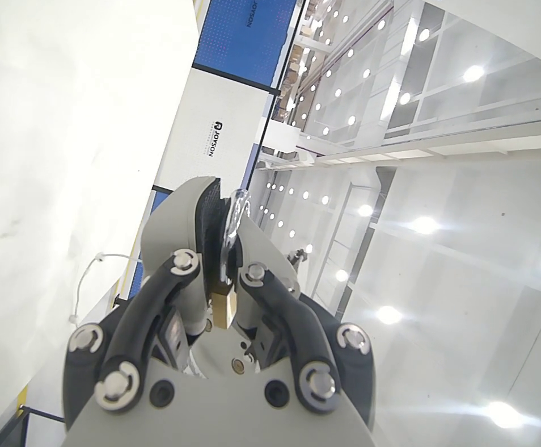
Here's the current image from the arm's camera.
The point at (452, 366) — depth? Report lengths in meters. 4.84 meters
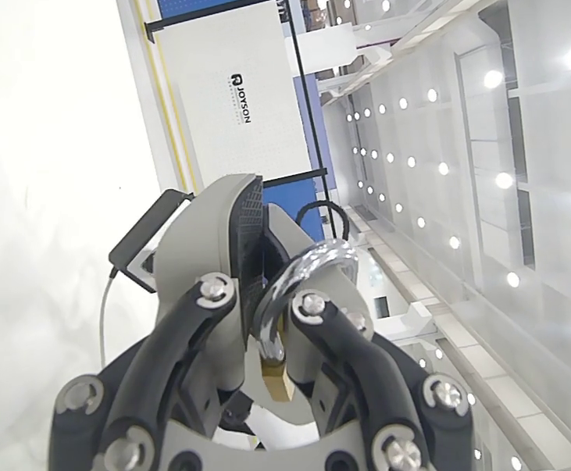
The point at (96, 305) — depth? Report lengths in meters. 0.40 meters
